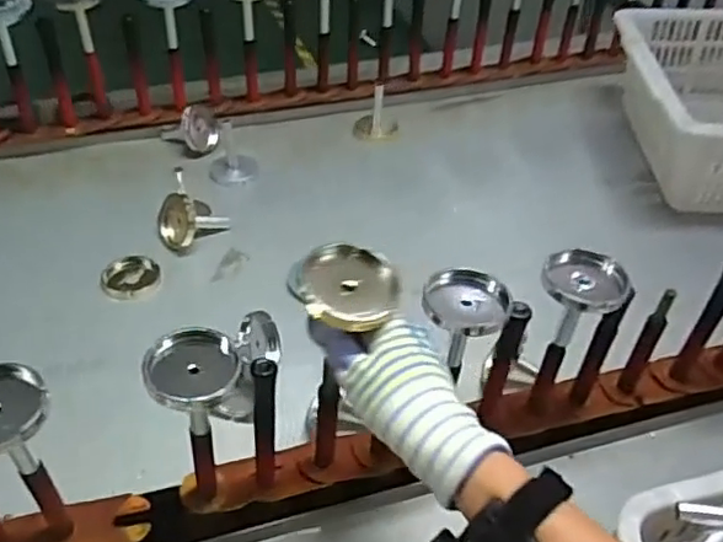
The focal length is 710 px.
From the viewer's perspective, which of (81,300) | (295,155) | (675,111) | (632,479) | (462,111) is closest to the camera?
(632,479)

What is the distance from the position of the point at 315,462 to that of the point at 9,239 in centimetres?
49.8

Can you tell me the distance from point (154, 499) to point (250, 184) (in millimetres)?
462

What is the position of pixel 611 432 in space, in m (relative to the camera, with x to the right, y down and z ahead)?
(0.227, 0.148, 0.645)

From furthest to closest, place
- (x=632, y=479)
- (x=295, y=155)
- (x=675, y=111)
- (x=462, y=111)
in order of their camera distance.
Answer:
(x=462, y=111) > (x=295, y=155) > (x=675, y=111) > (x=632, y=479)

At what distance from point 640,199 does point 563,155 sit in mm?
135

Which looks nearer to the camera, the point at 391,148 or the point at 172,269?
the point at 172,269

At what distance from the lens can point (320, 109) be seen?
42.76 inches

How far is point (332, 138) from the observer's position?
1.041 m

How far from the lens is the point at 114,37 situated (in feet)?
3.080

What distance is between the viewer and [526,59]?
3.730 feet

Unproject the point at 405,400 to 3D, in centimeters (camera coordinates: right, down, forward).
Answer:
(2.5, 7.6, 41.2)

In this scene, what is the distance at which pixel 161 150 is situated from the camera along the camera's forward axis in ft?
3.237

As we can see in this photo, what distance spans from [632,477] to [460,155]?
1.732ft

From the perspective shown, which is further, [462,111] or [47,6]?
[462,111]

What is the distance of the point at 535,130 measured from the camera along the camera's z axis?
1063 millimetres

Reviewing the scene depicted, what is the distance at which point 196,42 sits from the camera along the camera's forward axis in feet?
3.196

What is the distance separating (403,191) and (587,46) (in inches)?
17.06

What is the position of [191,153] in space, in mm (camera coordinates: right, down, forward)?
(-240, -163, 1003)

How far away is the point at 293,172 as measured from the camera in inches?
37.61

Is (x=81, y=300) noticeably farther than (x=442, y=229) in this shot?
No

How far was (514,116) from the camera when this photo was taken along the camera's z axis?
109.5cm

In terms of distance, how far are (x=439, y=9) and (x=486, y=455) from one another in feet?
2.648
